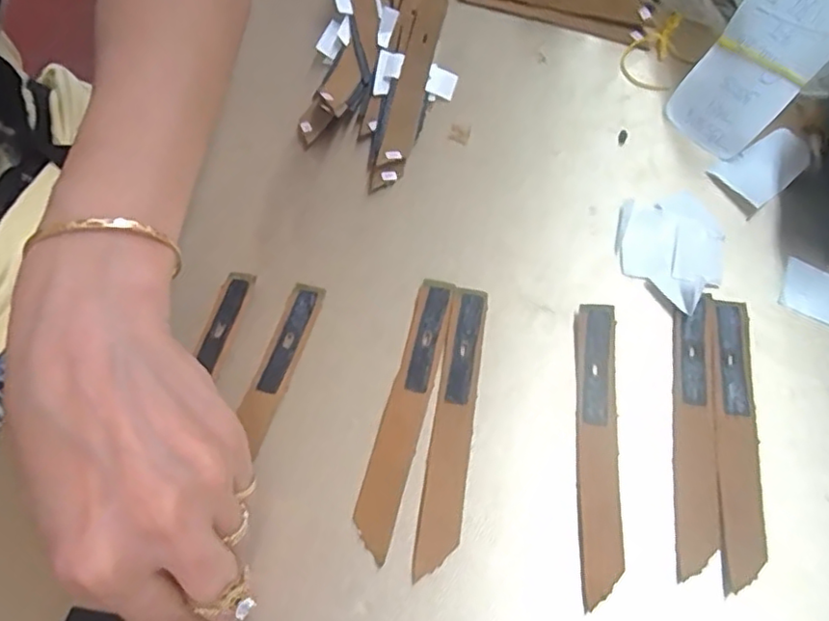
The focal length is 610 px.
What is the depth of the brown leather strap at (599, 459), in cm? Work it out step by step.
Opposite edges: (591, 304), (603, 601)
True size: about 12.5 cm
Size in the image = sqrt((603 - 591)^2 + (601 - 304)^2) = 297 px
Distance = focal length * true size / size in the image = 610 * 12.5 / 297 = 25.7 cm
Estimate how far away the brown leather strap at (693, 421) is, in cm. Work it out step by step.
Opposite edges: (689, 315), (698, 572)
True size: about 10.9 cm
Size in the image = sqrt((698 - 689)^2 + (572 - 315)^2) = 257 px
Distance = focal length * true size / size in the image = 610 * 10.9 / 257 = 25.9 cm
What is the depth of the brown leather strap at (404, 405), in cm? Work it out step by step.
Opposite edges: (440, 281), (366, 550)
True size: about 12.1 cm
Size in the image = sqrt((440 - 366)^2 + (550 - 281)^2) = 279 px
Distance = focal length * true size / size in the image = 610 * 12.1 / 279 = 26.5 cm
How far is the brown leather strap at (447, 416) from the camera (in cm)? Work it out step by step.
Opposite edges: (473, 290), (432, 570)
True size: about 12.2 cm
Size in the image = sqrt((473 - 432)^2 + (570 - 290)^2) = 283 px
Distance = focal length * true size / size in the image = 610 * 12.2 / 283 = 26.3 cm
